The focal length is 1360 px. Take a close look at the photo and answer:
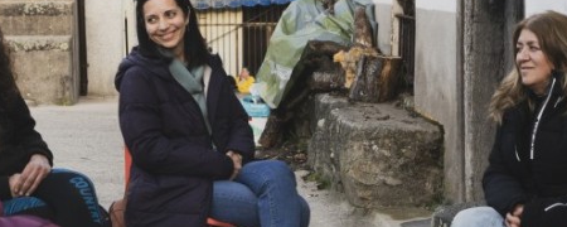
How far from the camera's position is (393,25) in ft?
31.1

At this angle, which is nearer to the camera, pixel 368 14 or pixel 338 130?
pixel 338 130

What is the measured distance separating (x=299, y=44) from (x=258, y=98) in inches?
80.7

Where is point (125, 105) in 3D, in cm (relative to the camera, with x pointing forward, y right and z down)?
(497, -58, -3)

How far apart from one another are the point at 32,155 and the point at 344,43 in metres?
5.60

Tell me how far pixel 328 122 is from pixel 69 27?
23.8ft

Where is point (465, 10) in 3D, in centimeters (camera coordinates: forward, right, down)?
(731, 98, -55)

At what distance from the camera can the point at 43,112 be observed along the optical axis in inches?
541

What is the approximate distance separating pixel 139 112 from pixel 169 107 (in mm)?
127

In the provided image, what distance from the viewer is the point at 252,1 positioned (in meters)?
18.3

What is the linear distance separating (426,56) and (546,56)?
12.5 ft

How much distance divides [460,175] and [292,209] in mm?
2550

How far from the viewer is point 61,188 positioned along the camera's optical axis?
472 centimetres

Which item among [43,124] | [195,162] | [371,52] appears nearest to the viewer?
[195,162]

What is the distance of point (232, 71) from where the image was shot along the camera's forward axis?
18.3 meters

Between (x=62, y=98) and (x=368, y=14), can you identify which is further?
(x=62, y=98)

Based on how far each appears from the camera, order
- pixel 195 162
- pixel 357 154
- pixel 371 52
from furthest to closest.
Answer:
pixel 371 52 > pixel 357 154 > pixel 195 162

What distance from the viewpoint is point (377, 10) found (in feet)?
33.2

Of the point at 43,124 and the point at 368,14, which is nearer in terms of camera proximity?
the point at 368,14

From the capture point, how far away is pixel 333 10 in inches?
427

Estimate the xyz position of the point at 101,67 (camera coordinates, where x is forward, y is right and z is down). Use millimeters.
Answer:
(16155, -2156, -544)

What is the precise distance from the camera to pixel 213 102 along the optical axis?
5.12 m

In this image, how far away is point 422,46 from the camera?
27.5ft
